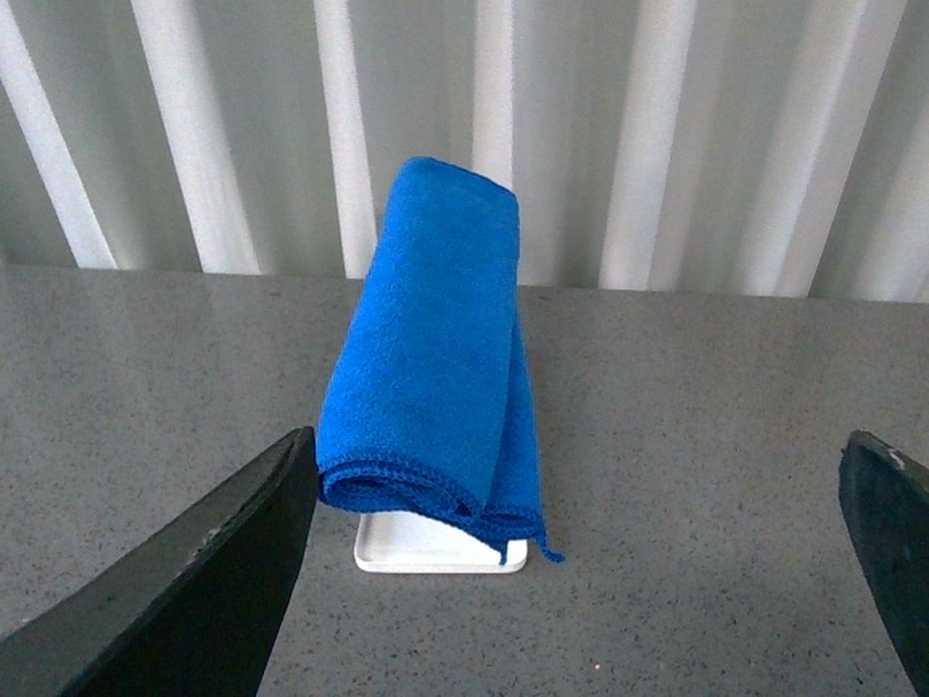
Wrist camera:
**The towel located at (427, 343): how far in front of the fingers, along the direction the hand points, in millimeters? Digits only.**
217

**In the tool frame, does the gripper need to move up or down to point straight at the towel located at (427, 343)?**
down

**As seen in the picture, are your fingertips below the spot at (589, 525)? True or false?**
False

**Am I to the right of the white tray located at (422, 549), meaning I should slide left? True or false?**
True

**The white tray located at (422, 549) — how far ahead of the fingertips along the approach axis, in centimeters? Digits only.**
20

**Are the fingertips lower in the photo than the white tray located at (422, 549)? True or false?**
False

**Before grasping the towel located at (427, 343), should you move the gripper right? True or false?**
False

